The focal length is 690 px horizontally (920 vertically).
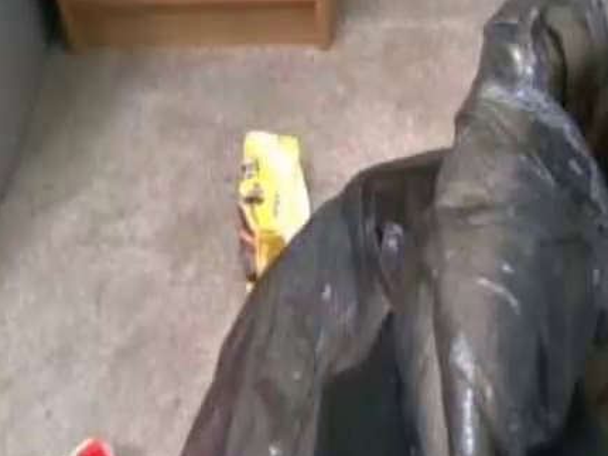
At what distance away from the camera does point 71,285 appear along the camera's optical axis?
2.435ft

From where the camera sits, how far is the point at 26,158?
894 millimetres

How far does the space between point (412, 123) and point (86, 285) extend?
401mm

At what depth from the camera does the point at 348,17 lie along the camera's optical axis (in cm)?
103.5

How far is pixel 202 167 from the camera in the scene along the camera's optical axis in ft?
2.775

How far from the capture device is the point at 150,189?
82.9 cm

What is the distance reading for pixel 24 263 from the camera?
2.533 ft

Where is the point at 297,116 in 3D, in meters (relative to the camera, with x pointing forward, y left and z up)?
(0.893, 0.007, 0.102)

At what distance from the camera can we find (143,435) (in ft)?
1.982

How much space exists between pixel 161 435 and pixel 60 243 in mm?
261

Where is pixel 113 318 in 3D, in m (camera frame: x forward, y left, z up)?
(0.703, 0.187, -0.069)

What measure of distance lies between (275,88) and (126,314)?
1.108 ft

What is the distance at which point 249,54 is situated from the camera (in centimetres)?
99.6

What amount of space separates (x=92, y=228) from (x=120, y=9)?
340 millimetres

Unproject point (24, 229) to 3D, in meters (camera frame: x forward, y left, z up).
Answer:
(0.810, 0.309, -0.005)

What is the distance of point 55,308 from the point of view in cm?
72.3
